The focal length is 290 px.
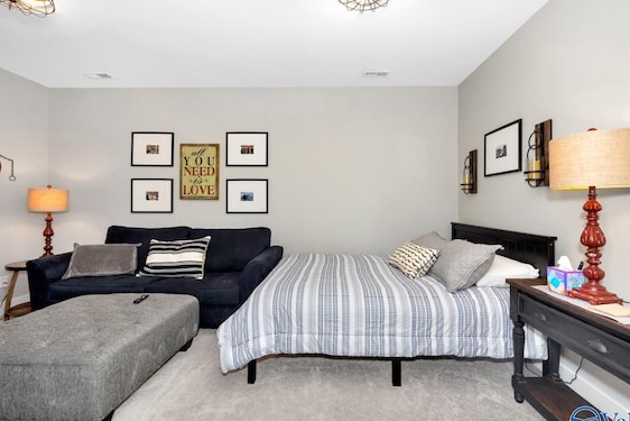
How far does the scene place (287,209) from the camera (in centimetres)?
363

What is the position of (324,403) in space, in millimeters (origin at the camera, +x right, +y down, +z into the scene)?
(62, 1149, 1762)

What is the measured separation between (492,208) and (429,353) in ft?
5.32

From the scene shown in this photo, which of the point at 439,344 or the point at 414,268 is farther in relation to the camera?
the point at 414,268

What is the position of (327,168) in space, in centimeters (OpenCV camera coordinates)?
(17, -51, 358)

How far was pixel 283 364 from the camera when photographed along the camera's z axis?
2.18 m

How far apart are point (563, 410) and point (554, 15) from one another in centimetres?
244

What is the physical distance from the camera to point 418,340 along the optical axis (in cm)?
180

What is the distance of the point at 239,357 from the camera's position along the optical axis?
6.12 ft

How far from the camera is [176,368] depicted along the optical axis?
2170mm

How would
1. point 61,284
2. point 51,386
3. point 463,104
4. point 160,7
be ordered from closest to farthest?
point 51,386
point 160,7
point 61,284
point 463,104

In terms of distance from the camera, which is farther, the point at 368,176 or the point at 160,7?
the point at 368,176

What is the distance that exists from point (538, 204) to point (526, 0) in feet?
4.72

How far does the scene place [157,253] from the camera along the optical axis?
3.10m

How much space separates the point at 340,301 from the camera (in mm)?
1872

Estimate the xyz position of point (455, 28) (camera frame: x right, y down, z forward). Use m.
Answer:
(1.15, -1.47, 2.32)

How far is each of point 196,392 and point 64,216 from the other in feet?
10.4

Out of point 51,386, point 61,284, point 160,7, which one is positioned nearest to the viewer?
point 51,386

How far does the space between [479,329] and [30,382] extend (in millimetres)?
2432

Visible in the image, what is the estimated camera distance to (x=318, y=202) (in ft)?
11.8

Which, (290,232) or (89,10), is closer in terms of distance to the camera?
(89,10)

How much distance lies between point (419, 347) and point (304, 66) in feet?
9.04

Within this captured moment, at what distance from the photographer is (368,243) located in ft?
11.7
